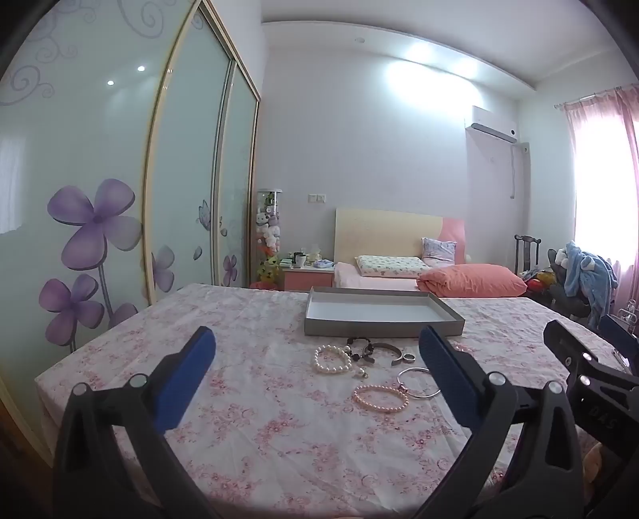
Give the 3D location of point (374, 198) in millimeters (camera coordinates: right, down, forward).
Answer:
(579, -649, 2458)

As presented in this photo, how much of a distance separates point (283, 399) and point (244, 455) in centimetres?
9.8

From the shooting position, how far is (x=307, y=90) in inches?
88.49

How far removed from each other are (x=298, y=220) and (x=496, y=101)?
10.667 ft

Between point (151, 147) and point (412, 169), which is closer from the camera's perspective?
point (151, 147)

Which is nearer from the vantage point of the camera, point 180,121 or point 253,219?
point 180,121

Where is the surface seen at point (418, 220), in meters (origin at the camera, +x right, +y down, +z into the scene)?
(1.055, -0.423, 2.423)

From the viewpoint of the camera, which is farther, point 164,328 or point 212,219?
point 212,219

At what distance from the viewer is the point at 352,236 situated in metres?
2.440

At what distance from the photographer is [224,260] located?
5.980 feet

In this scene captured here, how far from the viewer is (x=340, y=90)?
2.246m

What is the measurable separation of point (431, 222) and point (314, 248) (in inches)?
50.94

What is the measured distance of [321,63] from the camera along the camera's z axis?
7.150 ft

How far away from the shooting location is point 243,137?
199.2cm

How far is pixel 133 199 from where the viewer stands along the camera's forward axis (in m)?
0.731

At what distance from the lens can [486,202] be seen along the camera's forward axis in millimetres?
2450

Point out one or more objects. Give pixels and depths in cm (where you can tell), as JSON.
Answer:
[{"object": "pink floral cloth", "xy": [260, 419], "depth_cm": 22.3}, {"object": "small ring", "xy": [407, 357]}, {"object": "grey cuff", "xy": [389, 351], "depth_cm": 38.5}, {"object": "shallow grey tray", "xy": [383, 329], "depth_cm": 42.8}, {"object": "thin silver bangle", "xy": [417, 382]}, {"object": "white pearl bracelet", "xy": [332, 359]}]

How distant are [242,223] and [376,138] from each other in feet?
5.418
